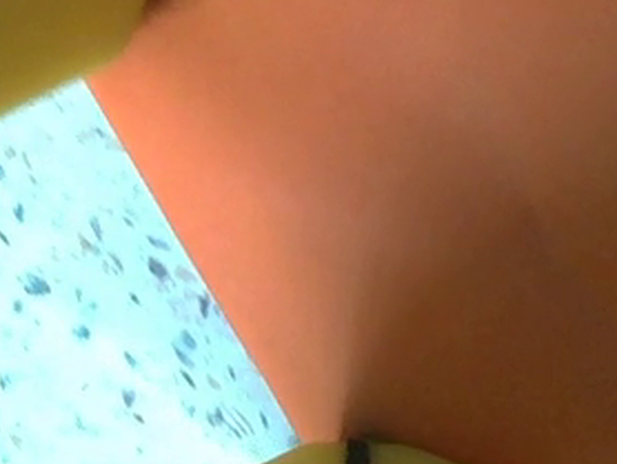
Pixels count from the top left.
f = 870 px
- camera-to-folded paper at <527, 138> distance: 2.8 inches
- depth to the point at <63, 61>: 2.8 inches
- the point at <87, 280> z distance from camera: 4.2 inches
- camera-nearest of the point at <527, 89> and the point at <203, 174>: The point at <527, 89>
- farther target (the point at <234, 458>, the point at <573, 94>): The point at <234, 458>
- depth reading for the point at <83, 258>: 4.1 inches
